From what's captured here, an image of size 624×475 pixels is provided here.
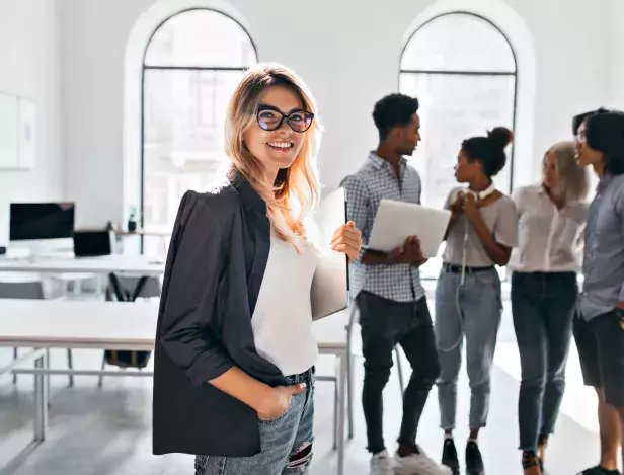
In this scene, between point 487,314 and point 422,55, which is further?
point 422,55

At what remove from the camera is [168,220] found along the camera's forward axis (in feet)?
21.7

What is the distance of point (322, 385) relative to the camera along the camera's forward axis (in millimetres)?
4074

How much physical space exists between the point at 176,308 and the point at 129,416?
265 centimetres

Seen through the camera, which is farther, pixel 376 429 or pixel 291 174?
pixel 376 429

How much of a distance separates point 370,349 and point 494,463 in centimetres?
90

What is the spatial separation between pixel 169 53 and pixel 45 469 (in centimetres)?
472

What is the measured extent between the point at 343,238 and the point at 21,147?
462 centimetres

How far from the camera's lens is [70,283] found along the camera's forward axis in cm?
586

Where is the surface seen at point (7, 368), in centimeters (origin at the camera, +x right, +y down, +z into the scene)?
(-145, 62, 299)

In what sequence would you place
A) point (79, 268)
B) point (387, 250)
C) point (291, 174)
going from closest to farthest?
point (291, 174) → point (387, 250) → point (79, 268)

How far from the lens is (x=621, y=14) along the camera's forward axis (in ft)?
18.3

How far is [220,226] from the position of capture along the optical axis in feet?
3.51

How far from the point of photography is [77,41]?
5945 mm

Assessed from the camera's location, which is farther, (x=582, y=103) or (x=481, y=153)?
(x=582, y=103)

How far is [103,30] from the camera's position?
5.95m

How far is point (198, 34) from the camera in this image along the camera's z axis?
254 inches

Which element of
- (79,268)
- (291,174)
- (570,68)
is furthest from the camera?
(570,68)

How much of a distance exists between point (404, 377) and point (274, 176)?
3473 mm

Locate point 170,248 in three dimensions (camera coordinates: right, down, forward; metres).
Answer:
(-0.25, 0.02, 1.10)

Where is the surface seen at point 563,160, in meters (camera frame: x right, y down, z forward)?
(1.07, -0.33, 2.67)

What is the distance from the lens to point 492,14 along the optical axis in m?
6.18

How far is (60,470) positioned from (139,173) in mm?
4169
